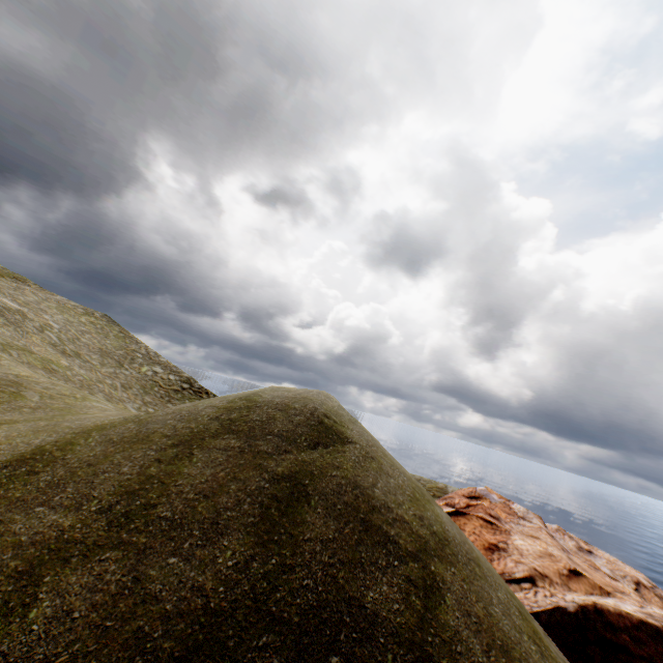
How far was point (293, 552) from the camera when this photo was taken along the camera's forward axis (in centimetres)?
613

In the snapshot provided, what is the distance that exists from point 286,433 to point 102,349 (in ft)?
101

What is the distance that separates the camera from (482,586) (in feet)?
24.6

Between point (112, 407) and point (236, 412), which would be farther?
point (112, 407)

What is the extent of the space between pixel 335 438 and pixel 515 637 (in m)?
5.51

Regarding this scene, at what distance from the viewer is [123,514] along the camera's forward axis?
20.9ft

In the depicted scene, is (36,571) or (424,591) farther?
(424,591)

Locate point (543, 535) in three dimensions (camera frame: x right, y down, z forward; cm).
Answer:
(1333, 1281, 2086)

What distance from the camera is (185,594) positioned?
5227mm

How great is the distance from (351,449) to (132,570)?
212 inches

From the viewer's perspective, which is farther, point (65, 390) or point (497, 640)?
point (65, 390)

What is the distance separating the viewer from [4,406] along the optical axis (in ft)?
37.5

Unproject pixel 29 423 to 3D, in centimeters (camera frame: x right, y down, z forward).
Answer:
(-892, 271, 979)

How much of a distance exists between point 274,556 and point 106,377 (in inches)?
1119

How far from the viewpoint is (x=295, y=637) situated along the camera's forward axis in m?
5.01

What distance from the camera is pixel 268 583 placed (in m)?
5.57

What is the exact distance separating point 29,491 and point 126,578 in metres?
3.25

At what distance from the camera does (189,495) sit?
6.88 meters

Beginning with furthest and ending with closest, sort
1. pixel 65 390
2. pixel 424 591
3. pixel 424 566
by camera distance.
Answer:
pixel 65 390 → pixel 424 566 → pixel 424 591

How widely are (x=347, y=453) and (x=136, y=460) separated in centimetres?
515

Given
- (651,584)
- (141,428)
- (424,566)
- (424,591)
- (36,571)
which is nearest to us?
(36,571)

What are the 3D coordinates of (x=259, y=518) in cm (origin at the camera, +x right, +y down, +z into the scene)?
(-144, 373, 662)

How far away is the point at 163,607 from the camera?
502 centimetres
